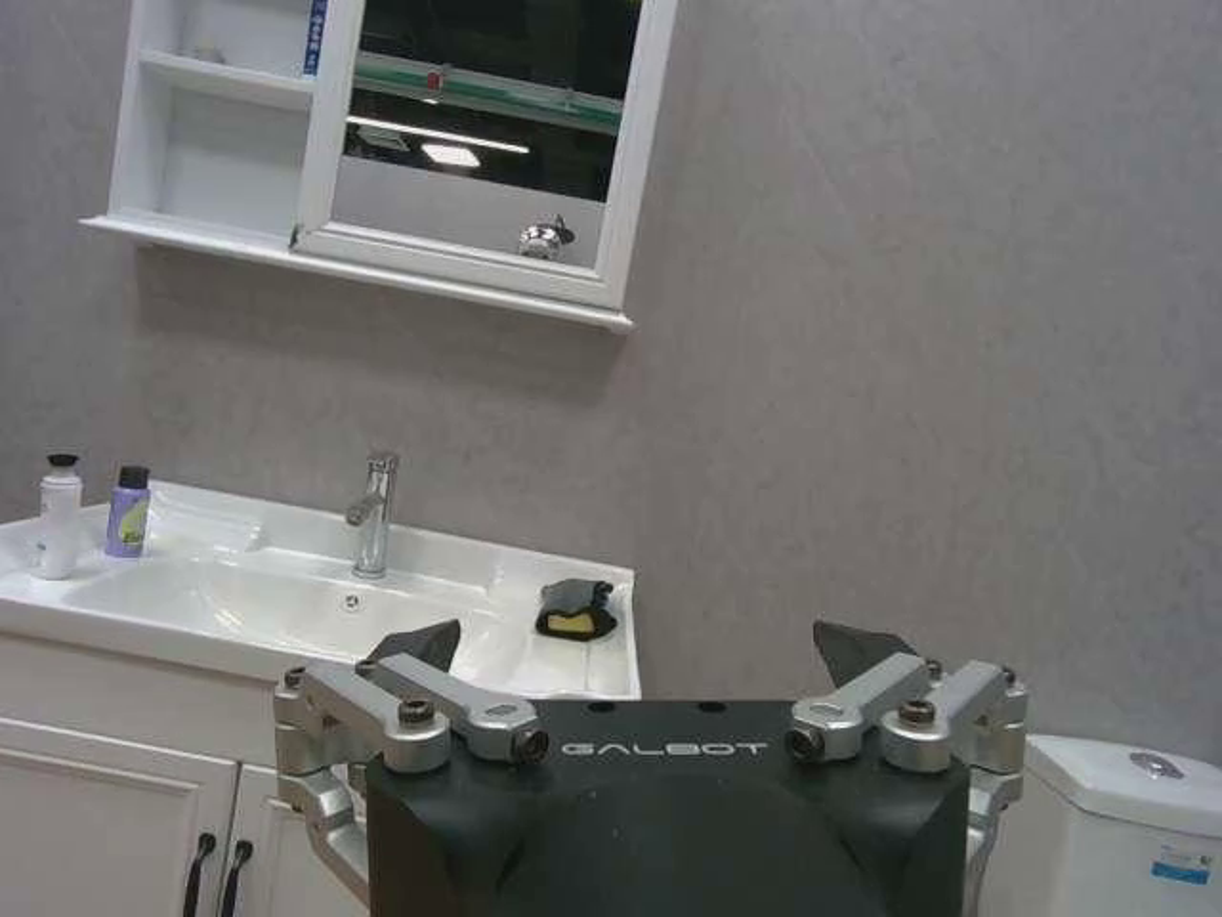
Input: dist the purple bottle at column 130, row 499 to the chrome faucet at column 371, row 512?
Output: ~311 mm.
